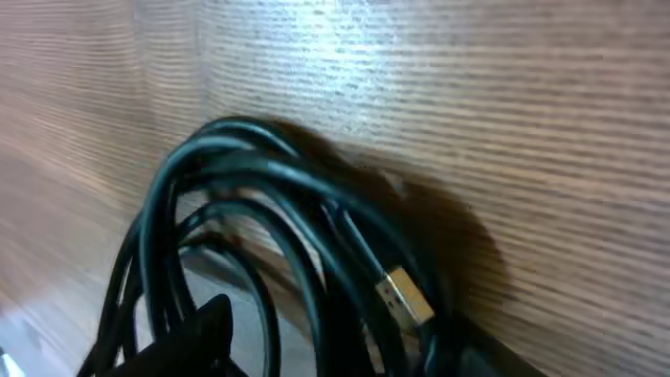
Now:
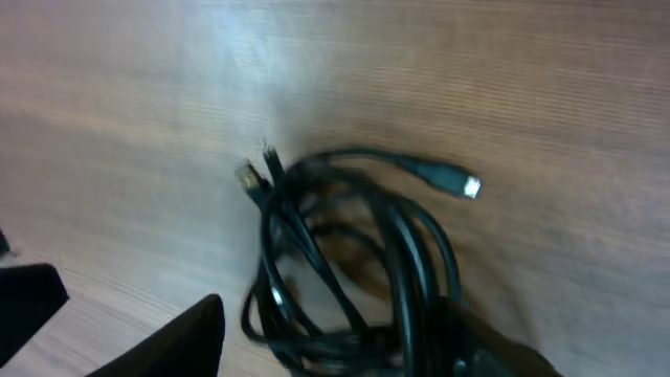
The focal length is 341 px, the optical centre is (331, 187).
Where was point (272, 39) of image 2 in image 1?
[271, 54]
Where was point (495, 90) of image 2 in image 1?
out of view
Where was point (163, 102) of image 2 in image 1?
[138, 159]
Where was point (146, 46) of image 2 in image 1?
[104, 75]
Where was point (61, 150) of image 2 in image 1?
[59, 206]
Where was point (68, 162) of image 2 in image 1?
[68, 221]
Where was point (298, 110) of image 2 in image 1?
hidden
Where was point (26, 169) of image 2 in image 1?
[40, 221]
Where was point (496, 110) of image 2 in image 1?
out of view
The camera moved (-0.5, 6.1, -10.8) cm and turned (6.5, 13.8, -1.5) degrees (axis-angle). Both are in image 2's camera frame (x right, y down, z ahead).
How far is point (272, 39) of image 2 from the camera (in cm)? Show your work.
Match in image 1: (271, 54)
Lens distortion: small
With the camera's turn undone = (271, 54) rotated by (-6.5, -13.8, 1.5) degrees = (188, 86)
Parallax in x = 188 - 272 = -84 px
Pixels from centre = 188 - 331 = -143 px
Depth = (focal length · move right - pixels from centre · move ahead) / parallax = (341 · (-0.5) - (-143) · (-10.8)) / (-84) = (-170.5 - 1544.4) / (-84) = -1714.9 / (-84) = 20.4 cm
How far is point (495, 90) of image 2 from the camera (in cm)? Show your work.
Match in image 1: out of view, so can't triangulate
Depth by eye ≈ 17.2 cm
